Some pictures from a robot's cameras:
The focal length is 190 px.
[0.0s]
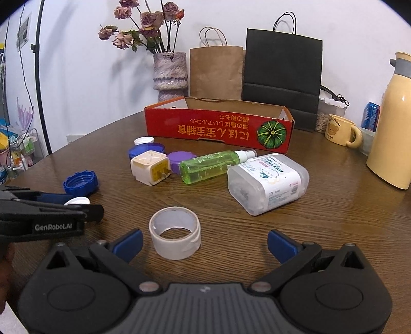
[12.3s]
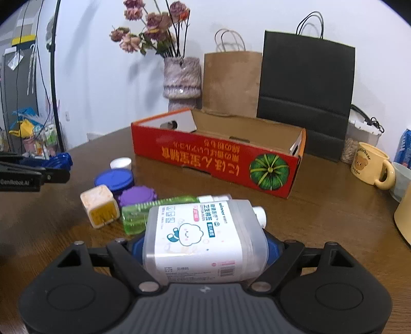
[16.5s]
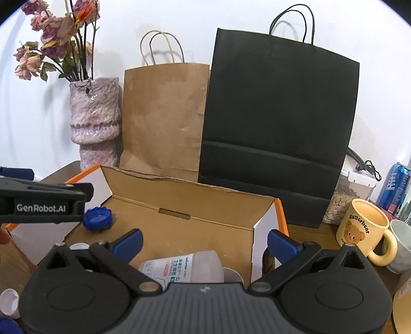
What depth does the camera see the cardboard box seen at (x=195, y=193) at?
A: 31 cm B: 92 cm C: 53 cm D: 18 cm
A
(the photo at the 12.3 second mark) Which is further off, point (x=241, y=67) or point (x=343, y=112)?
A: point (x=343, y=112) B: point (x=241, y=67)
B
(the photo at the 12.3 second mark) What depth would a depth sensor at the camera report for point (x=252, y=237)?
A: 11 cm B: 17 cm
A
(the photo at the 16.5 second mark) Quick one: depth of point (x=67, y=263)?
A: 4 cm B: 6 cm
B
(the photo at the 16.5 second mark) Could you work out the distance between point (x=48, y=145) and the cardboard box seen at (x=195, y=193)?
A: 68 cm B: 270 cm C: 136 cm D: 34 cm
A
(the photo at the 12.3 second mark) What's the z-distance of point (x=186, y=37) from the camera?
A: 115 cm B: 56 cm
B
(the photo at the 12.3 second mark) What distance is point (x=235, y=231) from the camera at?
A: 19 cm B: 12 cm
B
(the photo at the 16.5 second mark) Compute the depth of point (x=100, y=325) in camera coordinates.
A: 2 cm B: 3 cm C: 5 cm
B
